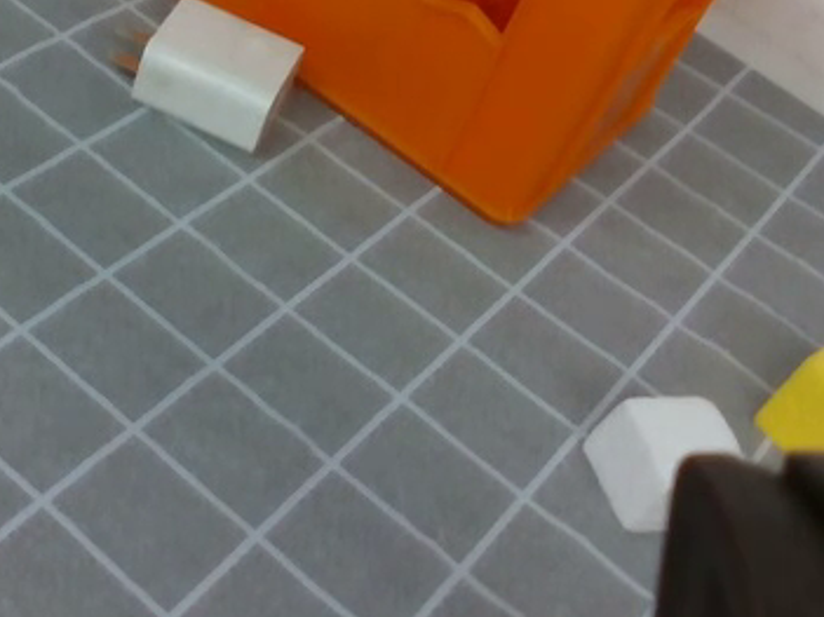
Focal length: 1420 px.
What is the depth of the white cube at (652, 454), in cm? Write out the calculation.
True size ~ 4.8 cm
Endpoints: (608, 498), (707, 402)
Apparent size = sqrt((707 - 608)**2 + (498 - 402)**2) = 138 px
Distance = focal length * true size / apparent size = 1420 * 4.8 / 138 = 49.4 cm
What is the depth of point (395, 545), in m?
0.456
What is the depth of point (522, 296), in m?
0.560
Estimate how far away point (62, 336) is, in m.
0.483
